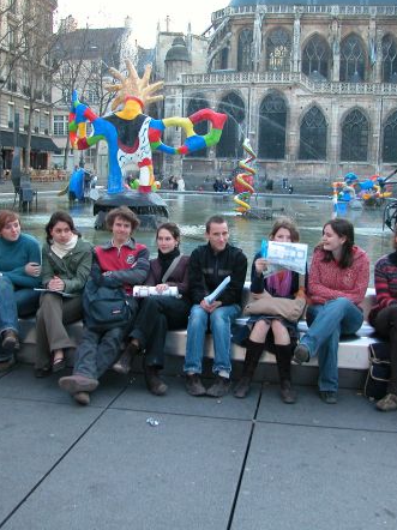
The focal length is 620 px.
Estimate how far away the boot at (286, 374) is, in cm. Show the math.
Edge pixels: (283, 345), (286, 403)
True size ≈ 41.5 cm
Apparent size = √((286 − 283)² + (403 − 345)²) = 58 px
Depth = focal length × true size ÷ apparent size = 620 × 41.5 ÷ 58 = 443.6 cm
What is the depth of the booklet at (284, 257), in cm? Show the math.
Edge pixels: (260, 254), (307, 259)
True size ≈ 33.9 cm
Apparent size = √((307 − 260)² + (259 − 254)²) = 47 px
Depth = focal length × true size ÷ apparent size = 620 × 33.9 ÷ 47 = 447.2 cm
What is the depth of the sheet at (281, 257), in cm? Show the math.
Edge pixels: (260, 254), (307, 259)
True size ≈ 33.9 cm
Apparent size = √((307 − 260)² + (259 − 254)²) = 47 px
Depth = focal length × true size ÷ apparent size = 620 × 33.9 ÷ 47 = 447.2 cm
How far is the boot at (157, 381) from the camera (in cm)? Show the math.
Edge pixels: (149, 366), (161, 396)
True size ≈ 23.3 cm
Apparent size = √((161 − 149)² + (396 − 366)²) = 32 px
Depth = focal length × true size ÷ apparent size = 620 × 23.3 ÷ 32 = 451.4 cm
